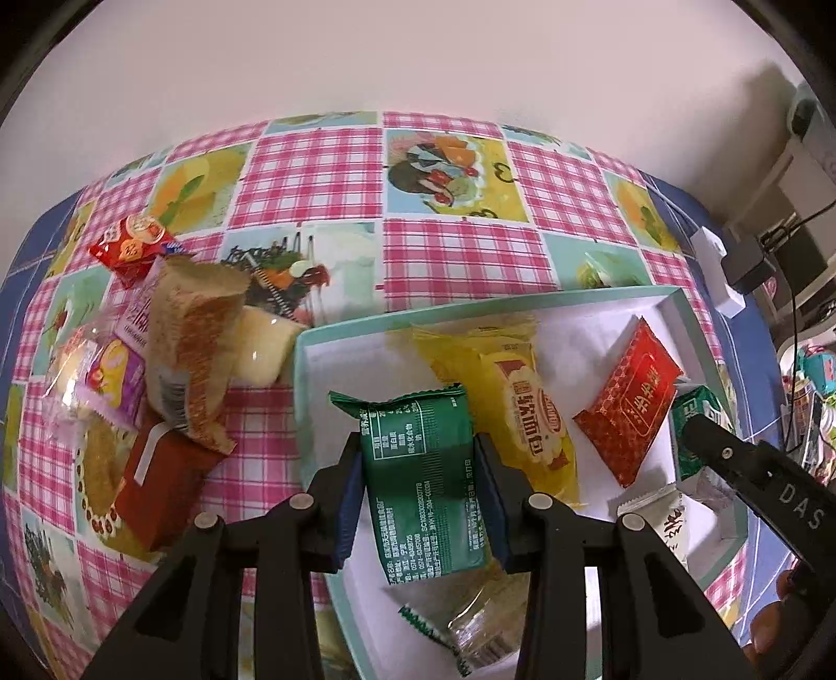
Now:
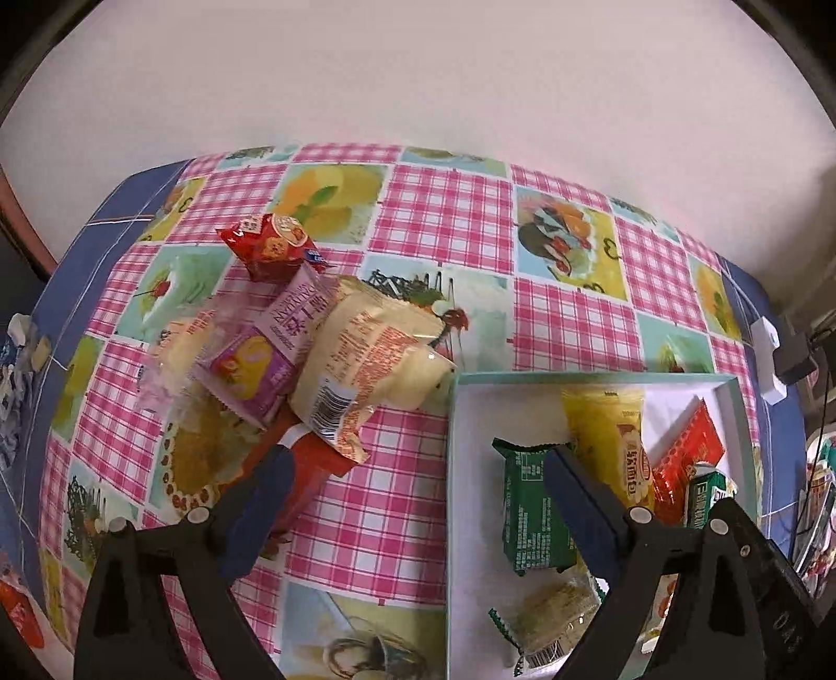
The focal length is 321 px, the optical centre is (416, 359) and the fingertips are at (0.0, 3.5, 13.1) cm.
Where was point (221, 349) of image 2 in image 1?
[91, 362]
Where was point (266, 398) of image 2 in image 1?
[130, 402]
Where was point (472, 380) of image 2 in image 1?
[316, 337]
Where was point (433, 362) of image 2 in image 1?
[277, 327]
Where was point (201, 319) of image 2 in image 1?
[74, 338]
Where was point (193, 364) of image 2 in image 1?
[74, 383]
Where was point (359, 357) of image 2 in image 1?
[174, 334]
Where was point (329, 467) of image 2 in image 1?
[198, 463]
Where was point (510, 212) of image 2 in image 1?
[379, 155]
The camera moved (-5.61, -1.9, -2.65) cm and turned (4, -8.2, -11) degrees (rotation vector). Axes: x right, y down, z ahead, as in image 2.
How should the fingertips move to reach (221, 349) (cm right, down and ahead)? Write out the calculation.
Match in image 1: (91, 362)
Lens distortion: too large to triangulate
Depth by eye: about 17.5 cm
Right of the camera: about -12.2 cm
Down from the camera: about -0.6 cm
From the fingertips = (right, down, depth) - fingertips = (-12.2, -0.6, 17.5) - (0.0, 3.5, 13.1) = (-12.2, -4.1, 4.4) cm
Is that point where the fingertips would close? no
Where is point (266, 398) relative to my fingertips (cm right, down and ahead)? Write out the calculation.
Match in image 1: (130, 402)
Lens distortion: too large to triangulate
Depth by eye: about 17.5 cm
Right of the camera: about -8.9 cm
Down from the camera: about 2.4 cm
From the fingertips = (right, down, depth) - fingertips = (-8.9, 2.4, 17.5) - (0.0, 3.5, 13.1) = (-8.9, -1.1, 4.4) cm
Is that point where the fingertips would close? no
